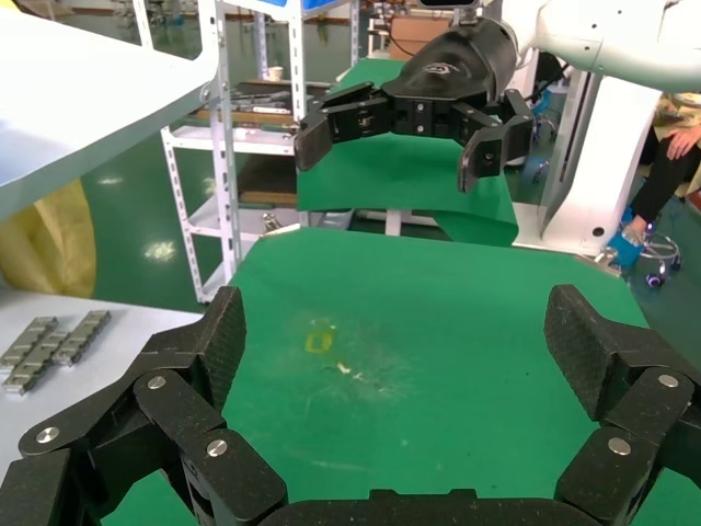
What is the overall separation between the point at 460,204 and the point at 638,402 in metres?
1.261

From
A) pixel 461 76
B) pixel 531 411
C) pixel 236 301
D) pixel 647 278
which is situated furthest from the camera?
pixel 647 278

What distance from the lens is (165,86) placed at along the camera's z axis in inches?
20.19

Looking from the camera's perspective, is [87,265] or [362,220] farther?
[362,220]

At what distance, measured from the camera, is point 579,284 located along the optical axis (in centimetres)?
70.5

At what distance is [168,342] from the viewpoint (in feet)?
0.406

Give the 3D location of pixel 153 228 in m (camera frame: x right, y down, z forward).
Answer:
(-0.923, -0.161, 2.257)

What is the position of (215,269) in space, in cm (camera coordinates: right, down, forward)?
(-53.9, 2.5, 191.4)

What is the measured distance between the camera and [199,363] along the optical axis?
0.119 m

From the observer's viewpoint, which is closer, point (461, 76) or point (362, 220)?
point (461, 76)

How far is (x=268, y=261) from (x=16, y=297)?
0.427 meters

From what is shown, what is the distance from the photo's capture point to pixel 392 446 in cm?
46.2

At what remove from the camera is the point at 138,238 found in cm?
218.0

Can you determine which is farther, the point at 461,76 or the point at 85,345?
the point at 85,345

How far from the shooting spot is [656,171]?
1.659 meters

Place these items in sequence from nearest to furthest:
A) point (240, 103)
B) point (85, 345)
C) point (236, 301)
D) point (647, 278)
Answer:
point (236, 301), point (85, 345), point (240, 103), point (647, 278)

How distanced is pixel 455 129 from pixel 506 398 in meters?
0.327

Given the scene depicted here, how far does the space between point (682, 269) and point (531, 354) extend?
2152mm

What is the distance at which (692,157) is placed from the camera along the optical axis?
167.0 centimetres

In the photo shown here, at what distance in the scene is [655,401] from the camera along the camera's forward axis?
0.312 ft

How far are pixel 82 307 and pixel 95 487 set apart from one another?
0.771 m

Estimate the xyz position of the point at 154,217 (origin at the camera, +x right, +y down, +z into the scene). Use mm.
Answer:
(-949, -220, 2333)

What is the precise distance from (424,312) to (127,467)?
1.818 ft
